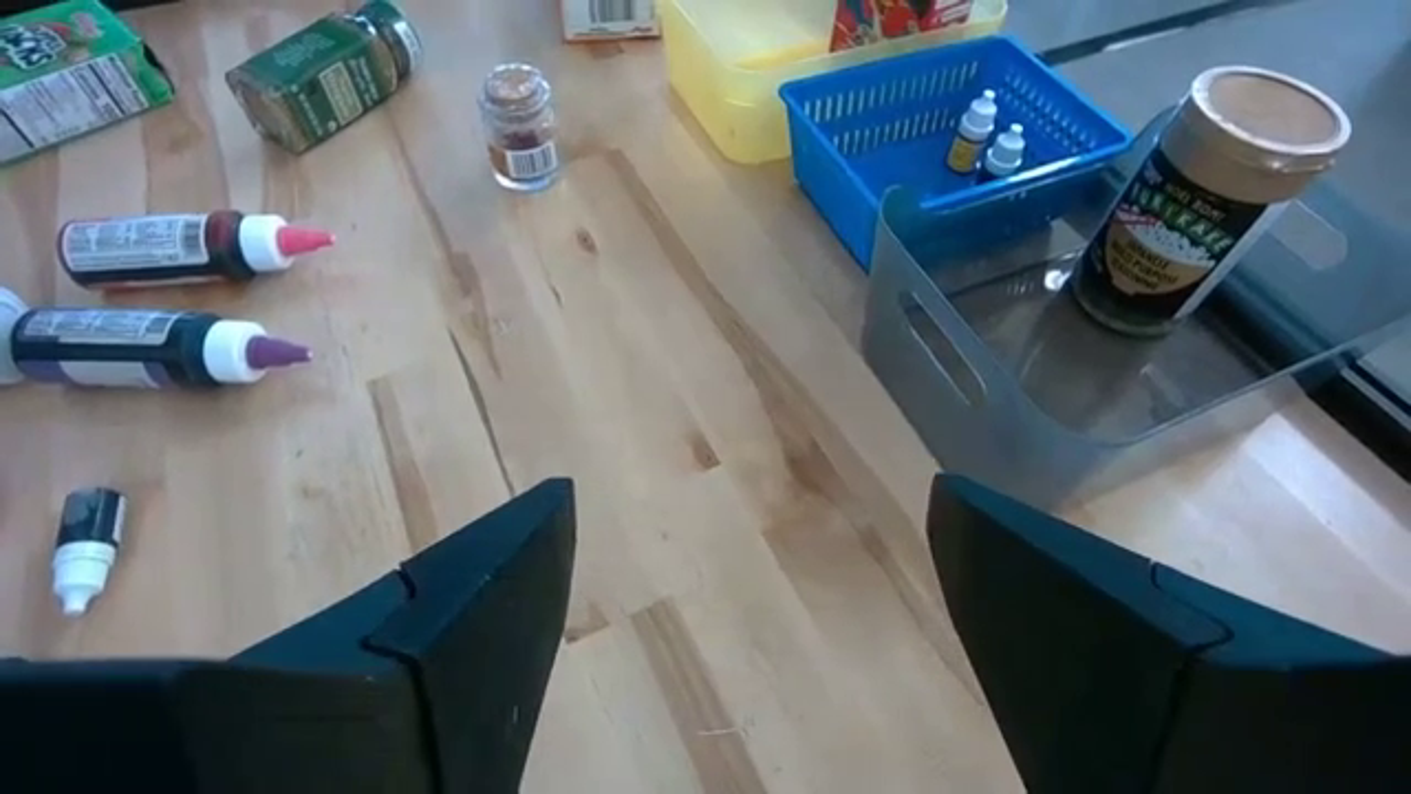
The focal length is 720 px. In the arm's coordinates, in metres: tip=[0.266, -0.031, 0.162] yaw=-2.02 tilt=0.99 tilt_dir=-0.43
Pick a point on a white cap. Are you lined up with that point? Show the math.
White cap: at (84, 559)
Spot straight below the gripper: (747, 739)
Offset right in the image ≈ -0.248 m
Offset up in the image ≈ 0.057 m
Image right, in the arm's axes = (cos(yaw), sin(yaw)) = (cos(-2.02), sin(-2.02)) = (-0.434, -0.901)
Image up, in the arm's axes = (-sin(yaw), cos(yaw)) = (0.901, -0.434)
Move = offset right × image right + offset up × image up = -0.248 × (-0.434, -0.901) + 0.057 × (0.901, -0.434) = (0.159, 0.199) m
Goal = tip + move = (0.266, -0.031) + (0.159, 0.199) = (0.425, 0.168) m
Length of the move = √(0.159² + 0.199²) = 0.255 m
Lined up (within 0.02 m)? 0.255 ≥ 0.02, so no
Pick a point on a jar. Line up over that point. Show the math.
Jar: at (516, 95)
Spot straight below the gripper: (747, 739)
Offset right in the image ≈ -0.112 m
Offset up in the image ≈ 0.299 m
Image right, in the arm's axes = (cos(yaw), sin(yaw)) = (cos(-2.02), sin(-2.02)) = (-0.434, -0.901)
Image up, in the arm's axes = (-sin(yaw), cos(yaw)) = (0.901, -0.434)
Move = offset right × image right + offset up × image up = -0.112 × (-0.434, -0.901) + 0.299 × (0.901, -0.434) = (0.318, -0.029) m
Goal = tip + move = (0.266, -0.031) + (0.318, -0.029) = (0.584, -0.060) m
Length of the move = √(0.318² + (-0.029)²) = 0.319 m
Lined up before the move (within 0.02 m)? 0.319 ≥ 0.02, so no
